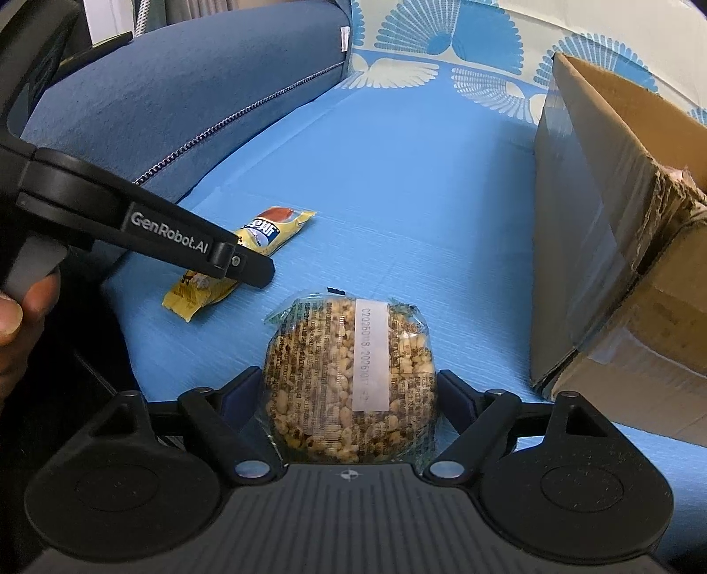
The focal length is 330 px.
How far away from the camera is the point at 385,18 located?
0.456 m

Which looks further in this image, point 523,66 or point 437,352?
point 523,66

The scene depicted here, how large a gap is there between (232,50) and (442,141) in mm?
266

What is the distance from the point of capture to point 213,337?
186 millimetres

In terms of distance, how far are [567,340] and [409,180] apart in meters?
0.205

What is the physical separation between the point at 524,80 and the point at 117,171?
62.2 cm

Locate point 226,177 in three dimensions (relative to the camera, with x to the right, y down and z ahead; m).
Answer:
(-0.125, -0.120, 0.302)

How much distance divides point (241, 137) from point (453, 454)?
1.305 ft

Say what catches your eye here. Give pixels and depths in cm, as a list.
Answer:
- open cardboard box (587, 230): 11.6 cm
- round puffed-grain cake (351, 375): 11.9 cm

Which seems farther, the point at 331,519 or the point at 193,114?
the point at 193,114

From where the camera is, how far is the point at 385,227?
0.241m

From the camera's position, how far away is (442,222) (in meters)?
0.244

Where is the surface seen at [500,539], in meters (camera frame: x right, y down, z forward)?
(0.023, 0.038, 0.037)

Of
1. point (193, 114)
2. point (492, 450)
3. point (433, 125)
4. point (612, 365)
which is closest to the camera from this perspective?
point (492, 450)

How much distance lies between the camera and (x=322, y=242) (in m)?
0.233

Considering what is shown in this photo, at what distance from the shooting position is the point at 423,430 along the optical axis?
0.114 m

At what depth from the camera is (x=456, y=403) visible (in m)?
0.107

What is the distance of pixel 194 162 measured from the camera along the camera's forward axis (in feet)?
0.959
